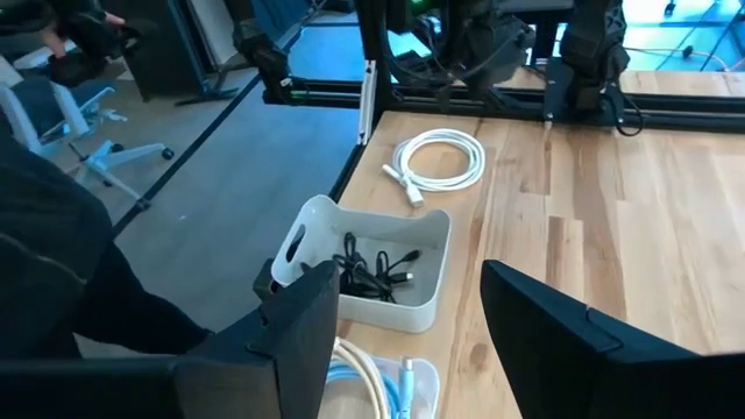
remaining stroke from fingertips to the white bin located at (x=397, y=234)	0.38 m
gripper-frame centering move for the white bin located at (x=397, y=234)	0.01 m to the right / 0.16 m down
